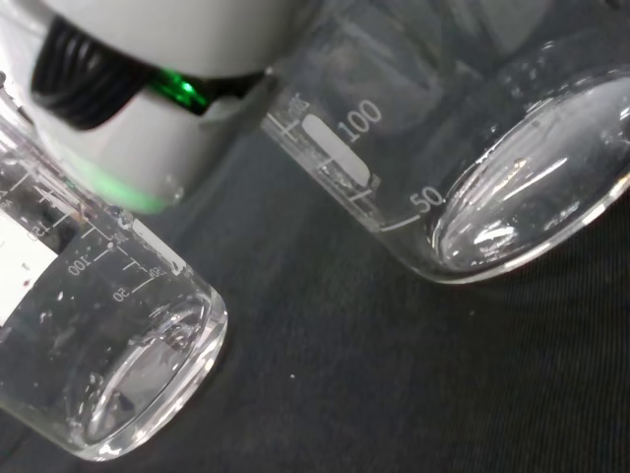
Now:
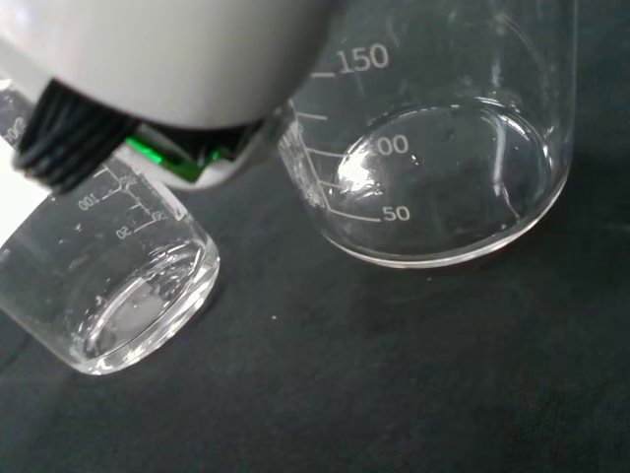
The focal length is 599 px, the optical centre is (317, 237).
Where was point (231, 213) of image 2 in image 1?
[237, 259]
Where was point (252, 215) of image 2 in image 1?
[259, 258]
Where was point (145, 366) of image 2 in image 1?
[154, 447]
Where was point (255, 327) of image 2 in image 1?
[272, 390]
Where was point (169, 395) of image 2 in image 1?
out of view
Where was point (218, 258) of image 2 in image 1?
[225, 312]
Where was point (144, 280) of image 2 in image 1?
[143, 348]
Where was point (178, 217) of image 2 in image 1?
[176, 271]
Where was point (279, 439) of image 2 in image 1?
out of view
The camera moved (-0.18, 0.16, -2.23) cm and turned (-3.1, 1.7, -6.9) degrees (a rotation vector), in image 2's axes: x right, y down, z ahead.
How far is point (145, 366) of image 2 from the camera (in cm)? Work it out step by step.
In image 1: (154, 447)
Lens distortion: small
With the camera's turn undone = (154, 447) rotated by (3.1, -1.7, 6.9) degrees = (116, 391)
Disparity in x = 116 - 145 = -29 px
Pixels from centre = 116 - 317 = -201 px
Depth = (focal length * move right - pixels from centre * move ahead) / disparity = (599 * (-0.18) - (-201) * (-2.23)) / (-29) = (-107.82 - 448.23) / (-29) = -556.05 / (-29) = 19.2 cm
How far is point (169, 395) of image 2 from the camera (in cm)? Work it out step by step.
In image 1: out of view, so can't triangulate
Estimated depth ~ 16.7 cm
